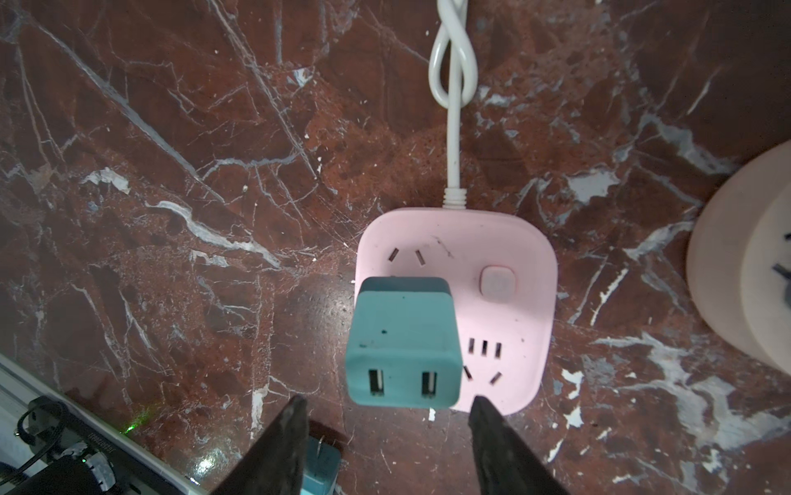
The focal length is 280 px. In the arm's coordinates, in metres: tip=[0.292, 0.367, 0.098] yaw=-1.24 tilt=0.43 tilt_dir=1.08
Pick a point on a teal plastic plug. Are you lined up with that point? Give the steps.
Teal plastic plug: at (405, 363)
Where the gripper would land: (385, 400)
Offset right in the image ~ 0.007 m
Offset up in the image ~ 0.015 m
Image right, in the arm's axes = (cos(yaw), sin(yaw)) = (cos(-1.24), sin(-1.24)) = (0.325, -0.946)
Image up, in the arm's axes = (-sin(yaw), cos(yaw)) = (0.946, 0.325)
Move = offset right * image right + offset up * image up = 0.007 * (0.325, -0.946) + 0.015 * (0.946, 0.325) = (0.016, -0.002) m
New position = tip + move = (0.292, 0.367) + (0.016, -0.002) = (0.308, 0.365) m
Distance to move = sqrt(0.016**2 + (-0.002)**2) = 0.016 m
Lined up (within 0.02 m)? 0.016 < 0.02, so yes
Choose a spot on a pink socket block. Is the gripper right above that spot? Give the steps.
Pink socket block: at (484, 250)
Where the gripper would land: (385, 400)
Offset right in the image ~ 0.033 m
Offset up in the image ~ 0.044 m
Image right, in the arm's axes = (cos(yaw), sin(yaw)) = (cos(-1.24), sin(-1.24)) = (0.325, -0.946)
Image up, in the arm's axes = (-sin(yaw), cos(yaw)) = (0.946, 0.325)
Move = offset right * image right + offset up * image up = 0.033 * (0.325, -0.946) + 0.044 * (0.946, 0.325) = (0.052, -0.017) m
New position = tip + move = (0.292, 0.367) + (0.052, -0.017) = (0.344, 0.350) m
Distance to move = sqrt(0.052**2 + (-0.017)**2) = 0.055 m
Lined up (within 0.02 m)? 0.055 >= 0.02, so no
